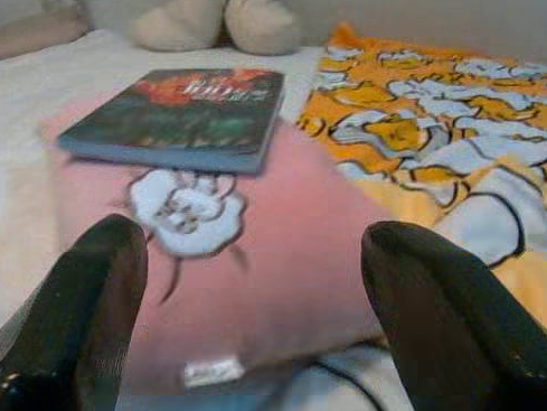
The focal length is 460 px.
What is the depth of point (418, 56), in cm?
115.8
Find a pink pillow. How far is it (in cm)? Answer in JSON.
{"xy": [256, 277], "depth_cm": 24.8}
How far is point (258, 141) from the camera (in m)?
0.31
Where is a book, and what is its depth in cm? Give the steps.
Pixel: (206, 120)
Opposite edges: (91, 113), (273, 122)
Size in pixels = sqrt((273 - 91)^2 + (122 - 113)^2) = 182 px
Actual size ≈ 14.4 cm
Depth = focal length * actual size / size in pixels = 460 * 14.4 / 182 = 36.4 cm
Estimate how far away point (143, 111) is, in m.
0.37
